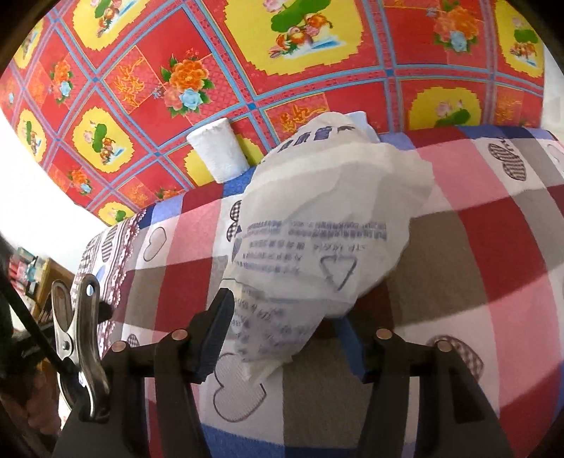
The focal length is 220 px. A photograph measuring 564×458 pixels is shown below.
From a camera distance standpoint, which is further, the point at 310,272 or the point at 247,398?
the point at 247,398

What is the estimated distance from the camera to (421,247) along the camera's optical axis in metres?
0.12

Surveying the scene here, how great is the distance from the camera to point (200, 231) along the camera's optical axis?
22.1 centimetres

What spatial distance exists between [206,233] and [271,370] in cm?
15.3

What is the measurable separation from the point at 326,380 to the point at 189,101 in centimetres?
26.1

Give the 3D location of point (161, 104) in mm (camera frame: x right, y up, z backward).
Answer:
(-125, 140, -171)

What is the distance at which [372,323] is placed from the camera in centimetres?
8.1

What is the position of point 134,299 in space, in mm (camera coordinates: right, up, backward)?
(-180, -77, -214)

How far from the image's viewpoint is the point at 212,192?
25.0cm

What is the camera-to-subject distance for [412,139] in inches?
6.69

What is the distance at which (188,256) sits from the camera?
0.21 metres

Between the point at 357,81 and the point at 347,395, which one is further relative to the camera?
the point at 357,81

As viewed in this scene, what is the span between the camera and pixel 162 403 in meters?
0.04

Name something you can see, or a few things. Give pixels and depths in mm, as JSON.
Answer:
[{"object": "checked cloth", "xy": [458, 246], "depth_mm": 109}]

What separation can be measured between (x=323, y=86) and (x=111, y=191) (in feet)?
1.17

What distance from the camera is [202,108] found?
0.598 ft

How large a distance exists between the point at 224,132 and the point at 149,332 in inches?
8.76

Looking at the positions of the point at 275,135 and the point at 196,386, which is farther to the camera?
the point at 275,135
